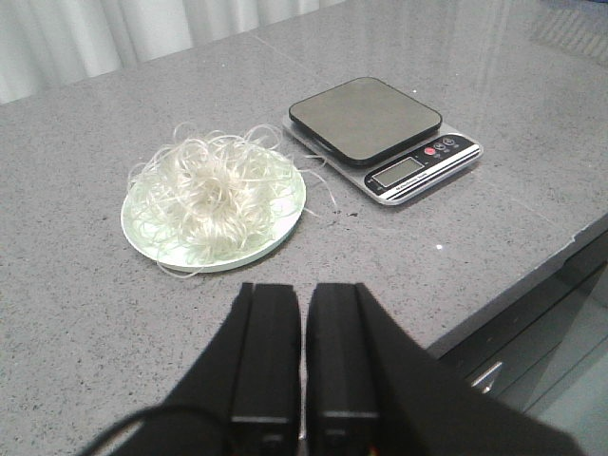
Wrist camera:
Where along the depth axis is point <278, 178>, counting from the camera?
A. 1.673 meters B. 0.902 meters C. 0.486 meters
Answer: C
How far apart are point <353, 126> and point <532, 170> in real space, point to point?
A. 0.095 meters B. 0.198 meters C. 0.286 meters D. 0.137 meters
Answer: B
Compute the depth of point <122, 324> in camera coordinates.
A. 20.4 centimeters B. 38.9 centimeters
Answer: B
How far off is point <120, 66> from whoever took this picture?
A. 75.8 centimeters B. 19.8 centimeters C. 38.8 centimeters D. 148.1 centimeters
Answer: A
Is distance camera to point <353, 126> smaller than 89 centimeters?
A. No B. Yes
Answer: B
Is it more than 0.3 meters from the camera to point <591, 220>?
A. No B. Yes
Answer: B
